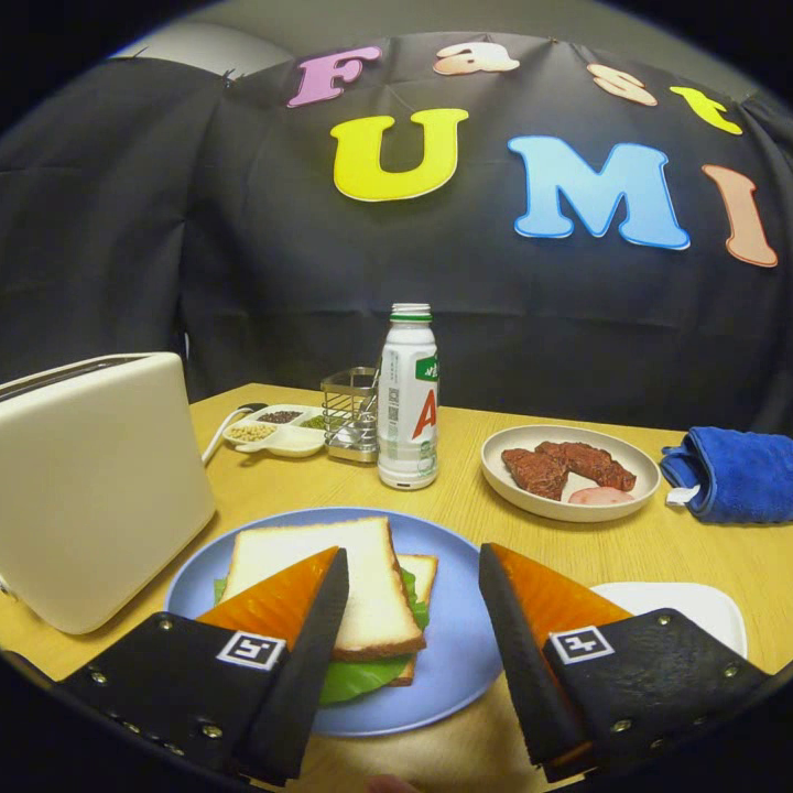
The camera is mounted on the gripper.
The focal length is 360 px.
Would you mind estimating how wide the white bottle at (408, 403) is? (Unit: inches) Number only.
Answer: 2.3
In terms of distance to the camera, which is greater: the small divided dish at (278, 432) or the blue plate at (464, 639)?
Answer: small divided dish
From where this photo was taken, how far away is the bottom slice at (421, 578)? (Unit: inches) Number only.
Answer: 8.5
